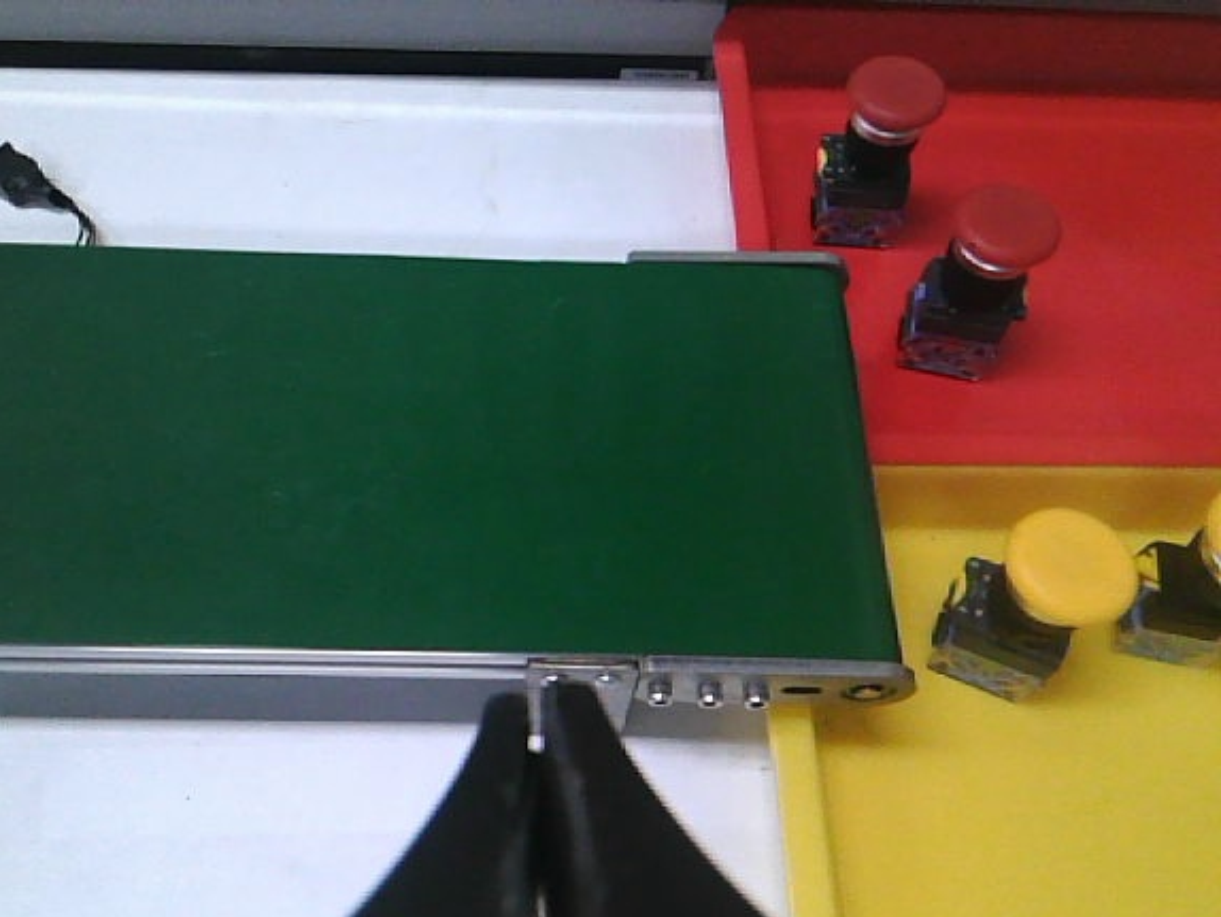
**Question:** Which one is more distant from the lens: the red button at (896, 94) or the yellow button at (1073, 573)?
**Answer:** the red button

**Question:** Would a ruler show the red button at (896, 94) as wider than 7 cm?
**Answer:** nope

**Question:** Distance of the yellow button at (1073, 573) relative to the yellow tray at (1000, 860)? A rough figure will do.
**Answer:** about 10 cm

